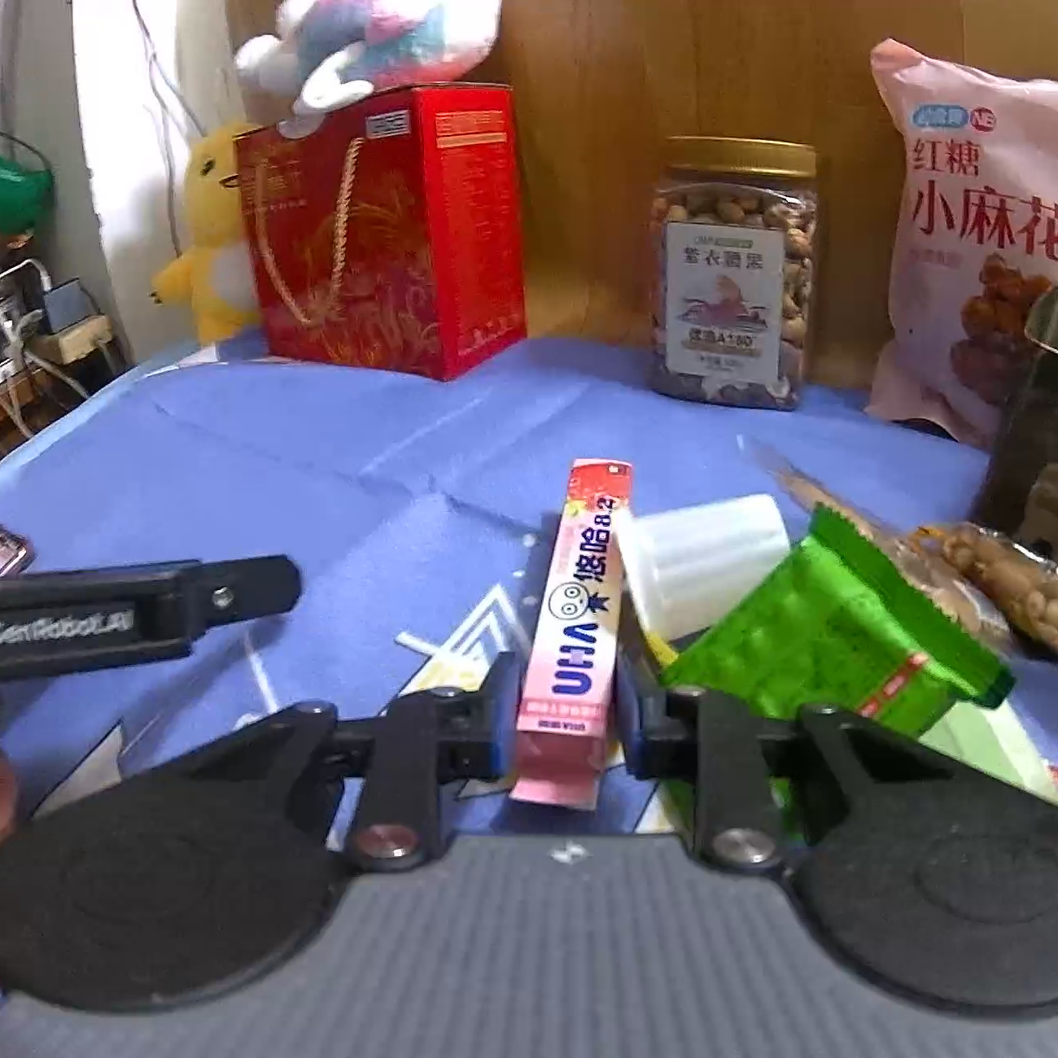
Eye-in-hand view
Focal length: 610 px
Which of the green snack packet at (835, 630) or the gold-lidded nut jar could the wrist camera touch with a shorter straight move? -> The green snack packet
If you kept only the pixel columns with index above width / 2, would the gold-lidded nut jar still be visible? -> Yes
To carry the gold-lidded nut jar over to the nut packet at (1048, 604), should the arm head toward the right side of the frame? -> Yes
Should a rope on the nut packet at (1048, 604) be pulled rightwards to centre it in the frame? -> No
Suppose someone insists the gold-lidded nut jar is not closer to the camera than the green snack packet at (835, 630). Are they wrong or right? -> Right
